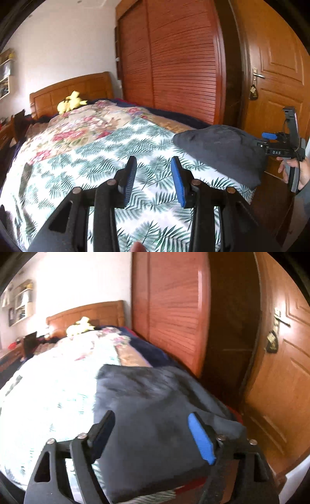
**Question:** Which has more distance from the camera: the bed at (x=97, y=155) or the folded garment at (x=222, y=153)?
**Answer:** The bed.

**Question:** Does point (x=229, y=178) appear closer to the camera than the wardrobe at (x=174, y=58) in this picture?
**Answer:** Yes.

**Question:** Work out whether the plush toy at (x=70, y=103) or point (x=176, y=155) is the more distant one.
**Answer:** The plush toy at (x=70, y=103).

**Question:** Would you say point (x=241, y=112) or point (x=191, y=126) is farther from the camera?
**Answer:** Point (x=241, y=112).

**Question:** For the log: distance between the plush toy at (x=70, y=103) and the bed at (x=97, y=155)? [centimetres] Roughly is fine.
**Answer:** 126 cm.

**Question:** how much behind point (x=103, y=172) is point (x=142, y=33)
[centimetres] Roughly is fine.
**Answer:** 52 cm.

